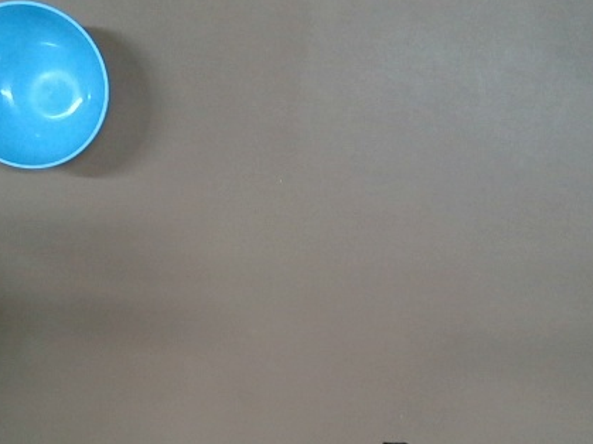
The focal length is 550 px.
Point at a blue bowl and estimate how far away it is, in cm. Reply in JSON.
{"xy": [27, 85], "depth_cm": 49.2}
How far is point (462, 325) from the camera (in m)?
0.558
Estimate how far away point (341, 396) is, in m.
0.572
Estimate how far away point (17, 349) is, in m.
0.556
